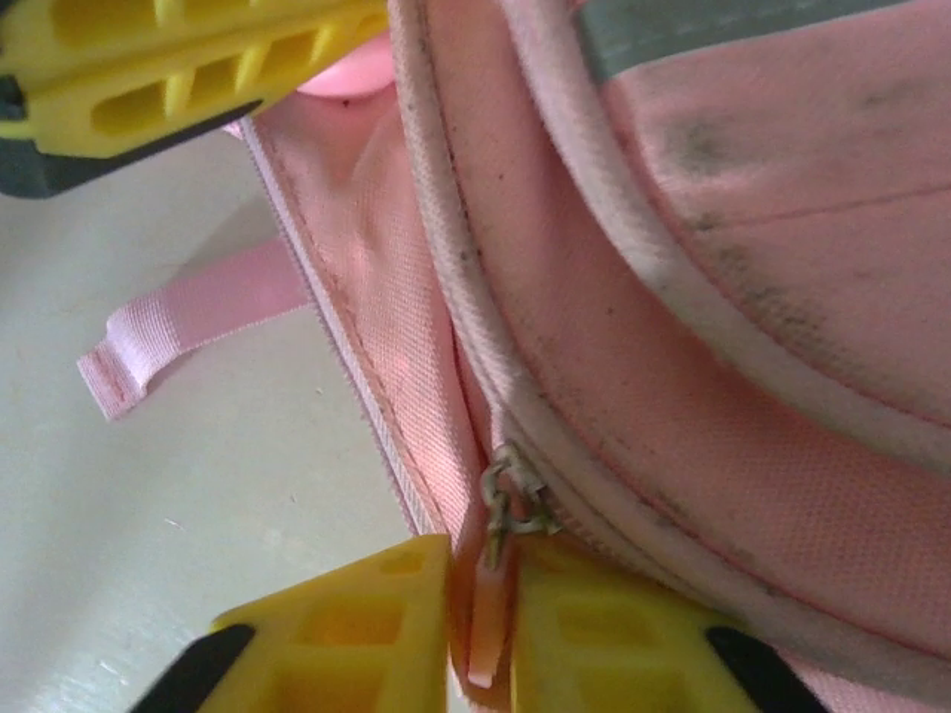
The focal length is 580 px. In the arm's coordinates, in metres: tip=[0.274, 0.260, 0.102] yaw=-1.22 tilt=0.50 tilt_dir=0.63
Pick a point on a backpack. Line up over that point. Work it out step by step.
Backpack: at (556, 334)
Spot straight below the gripper: (480, 565)
Gap right in the picture ≈ 0.012 m
Gap up in the picture ≈ 0.036 m
Picture right, in the arm's axes = (cos(yaw), sin(yaw)) = (cos(-1.22), sin(-1.22)) = (0.344, -0.939)
Picture up, in the arm's axes = (-sin(yaw), cos(yaw)) = (0.939, 0.344)
Move = gap right × picture right + gap up × picture up = 0.012 × (0.344, -0.939) + 0.036 × (0.939, 0.344) = (0.038, 0.001) m
Goal = tip + move = (0.274, 0.260) + (0.038, 0.001) = (0.312, 0.261) m
Distance to move = √(0.038² + 0.001²) = 0.038 m
Lined up before the move (within 0.02 m)? 0.038 ≥ 0.02, so no
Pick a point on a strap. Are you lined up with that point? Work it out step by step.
Strap: at (256, 285)
Spot straight below the gripper: (480, 565)
Gap right in the picture ≈ -0.088 m
Gap up in the picture ≈ 0.059 m
Picture right, in the arm's axes = (cos(yaw), sin(yaw)) = (cos(-1.22), sin(-1.22)) = (0.344, -0.939)
Picture up, in the arm's axes = (-sin(yaw), cos(yaw)) = (0.939, 0.344)
Move = gap right × picture right + gap up × picture up = -0.088 × (0.344, -0.939) + 0.059 × (0.939, 0.344) = (0.025, 0.103) m
Goal = tip + move = (0.274, 0.260) + (0.025, 0.103) = (0.299, 0.363) m
Distance to move = √(0.025² + 0.103²) = 0.106 m
Lined up (within 0.02 m)? 0.106 ≥ 0.02, so no
